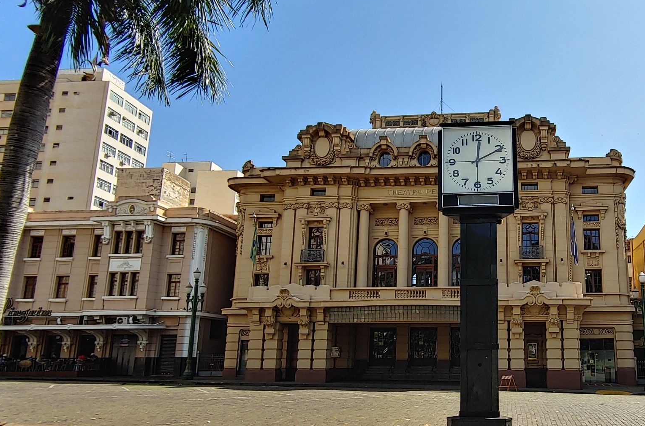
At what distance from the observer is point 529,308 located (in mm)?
32835

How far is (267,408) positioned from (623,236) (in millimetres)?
28725

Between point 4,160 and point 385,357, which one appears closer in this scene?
point 4,160

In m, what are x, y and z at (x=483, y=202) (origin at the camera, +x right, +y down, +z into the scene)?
(2.19, -0.14, 8.32)

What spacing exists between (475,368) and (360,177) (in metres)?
32.7

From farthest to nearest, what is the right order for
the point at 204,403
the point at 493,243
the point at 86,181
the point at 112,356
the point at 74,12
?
the point at 86,181 > the point at 112,356 > the point at 204,403 > the point at 74,12 > the point at 493,243

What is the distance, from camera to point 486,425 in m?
7.22

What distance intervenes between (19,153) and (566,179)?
32971 mm

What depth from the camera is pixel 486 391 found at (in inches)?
295

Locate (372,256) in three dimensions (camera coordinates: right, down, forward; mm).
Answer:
(3323, 2874, 40598)

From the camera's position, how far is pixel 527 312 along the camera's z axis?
108ft

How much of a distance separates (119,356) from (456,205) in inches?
1512

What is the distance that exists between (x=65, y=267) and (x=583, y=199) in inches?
1392

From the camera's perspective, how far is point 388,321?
34106 mm

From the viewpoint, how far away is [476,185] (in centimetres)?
847

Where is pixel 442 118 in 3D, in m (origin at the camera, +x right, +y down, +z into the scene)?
(9.44, -7.39, 48.16)

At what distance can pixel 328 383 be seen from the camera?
3377 cm

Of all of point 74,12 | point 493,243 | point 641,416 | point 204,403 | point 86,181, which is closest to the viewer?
point 493,243

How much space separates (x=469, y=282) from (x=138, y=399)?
1649 cm

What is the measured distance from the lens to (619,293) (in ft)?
119

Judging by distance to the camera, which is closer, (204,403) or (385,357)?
(204,403)

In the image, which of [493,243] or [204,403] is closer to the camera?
[493,243]

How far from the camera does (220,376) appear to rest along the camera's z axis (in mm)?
38457
